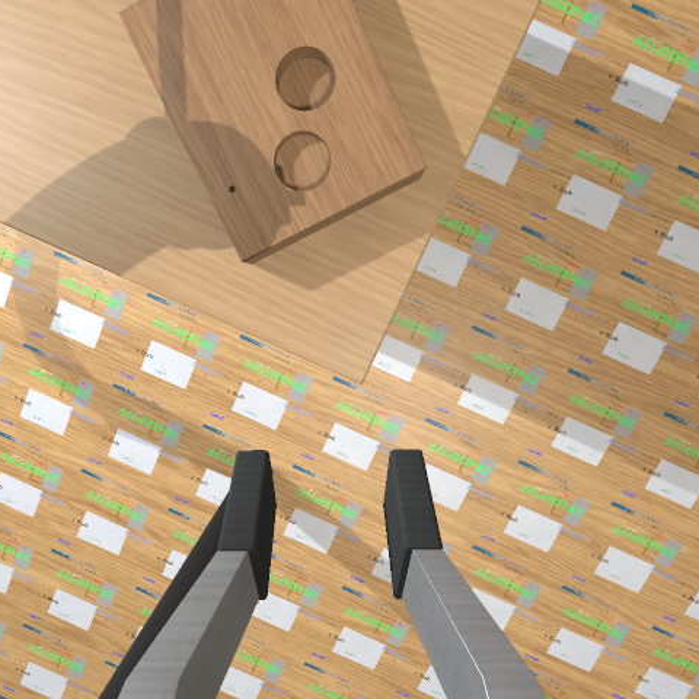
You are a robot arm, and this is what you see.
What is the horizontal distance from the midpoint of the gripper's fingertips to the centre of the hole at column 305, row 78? 20.6 cm
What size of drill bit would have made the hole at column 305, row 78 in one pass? 4.4 cm
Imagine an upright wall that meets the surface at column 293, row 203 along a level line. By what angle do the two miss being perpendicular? 0°
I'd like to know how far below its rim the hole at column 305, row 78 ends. 1.6 cm
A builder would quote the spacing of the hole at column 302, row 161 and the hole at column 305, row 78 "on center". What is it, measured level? 5.6 cm
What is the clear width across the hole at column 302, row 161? 4.3 cm
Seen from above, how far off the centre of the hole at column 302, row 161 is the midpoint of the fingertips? 15.1 cm
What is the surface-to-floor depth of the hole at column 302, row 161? 0.9 cm
